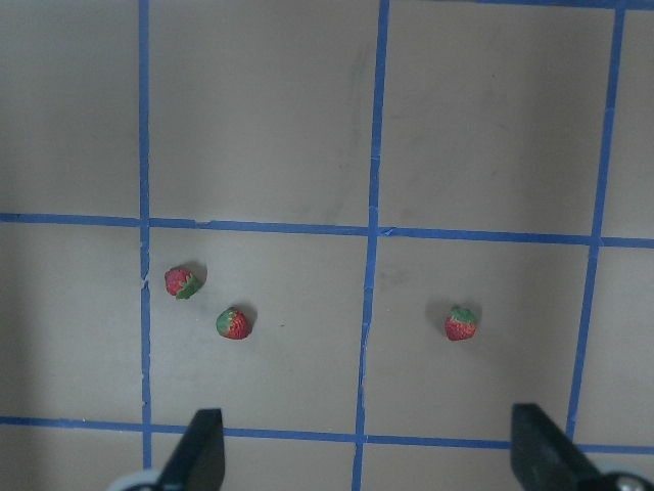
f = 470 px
**Question:** The distance from the gripper fingertips to the strawberry at column 462, row 321 is what?
**Answer:** about 0.356 meters

